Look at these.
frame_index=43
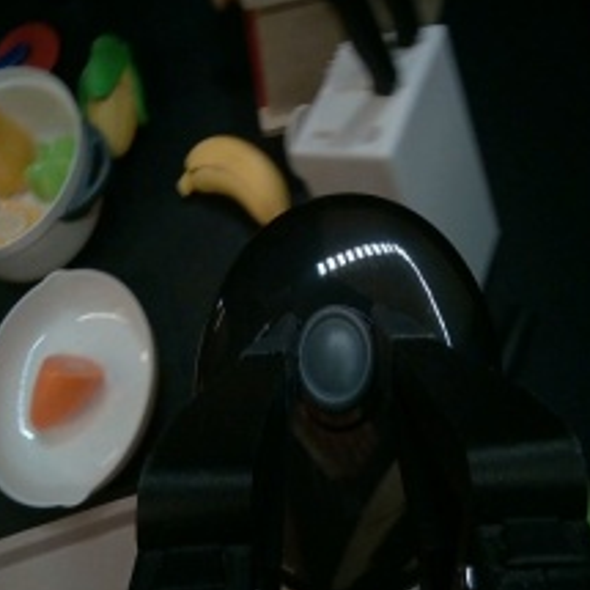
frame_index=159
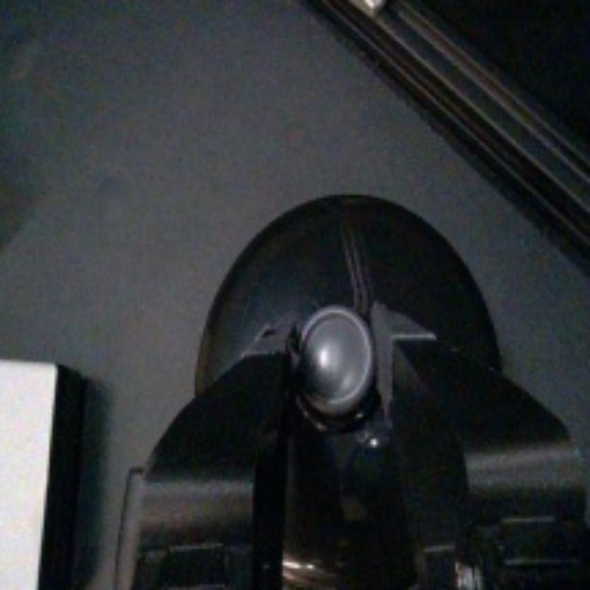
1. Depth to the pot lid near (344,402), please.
Roughly 12.2 cm
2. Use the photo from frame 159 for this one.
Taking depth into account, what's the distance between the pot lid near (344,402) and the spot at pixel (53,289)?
Roughly 16.0 cm
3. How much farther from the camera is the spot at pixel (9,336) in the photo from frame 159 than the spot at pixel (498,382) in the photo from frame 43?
12.1 cm
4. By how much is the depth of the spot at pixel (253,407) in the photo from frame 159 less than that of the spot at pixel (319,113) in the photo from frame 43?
14.6 cm
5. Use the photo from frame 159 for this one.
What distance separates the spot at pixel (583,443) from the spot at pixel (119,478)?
Roughly 18.8 cm
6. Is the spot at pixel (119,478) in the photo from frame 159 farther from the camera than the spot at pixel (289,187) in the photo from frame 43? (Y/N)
N
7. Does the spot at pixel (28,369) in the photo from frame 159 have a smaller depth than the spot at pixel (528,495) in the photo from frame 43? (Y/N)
N
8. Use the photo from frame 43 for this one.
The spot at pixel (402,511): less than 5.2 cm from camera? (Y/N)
N
